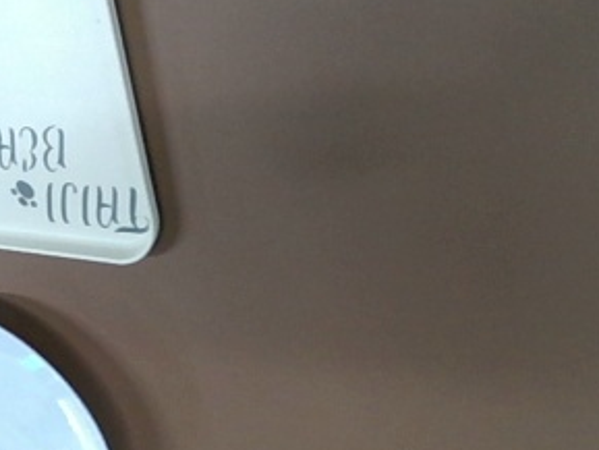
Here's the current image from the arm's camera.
Taking point x=401, y=278 as the reference, the plate at x=5, y=424 is farther away by twenty centimetres.
Taking point x=17, y=65 as the reference, point x=48, y=347 is farther away by twelve centimetres.
Taking point x=494, y=283 as the reference, point x=38, y=270 is farther away by thirteen centimetres.
Point x=94, y=378 has a depth from the camera of fifty-seven centimetres.
The camera depth at point x=25, y=390 is fifty-nine centimetres.
As the crow flies, the plate at x=5, y=424 to point x=48, y=347 is eleven centimetres.
The 3D distance between point x=38, y=270 and point x=494, y=283 comes to thirty-one centimetres.
